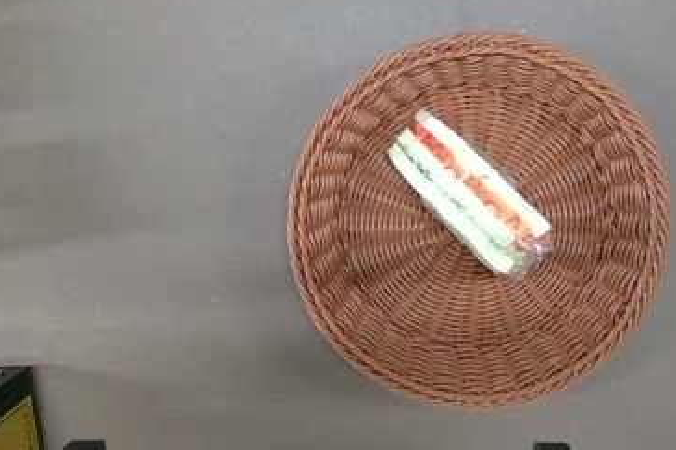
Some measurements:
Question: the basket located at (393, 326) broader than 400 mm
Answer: No

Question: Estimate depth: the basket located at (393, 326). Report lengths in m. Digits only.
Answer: 0.603

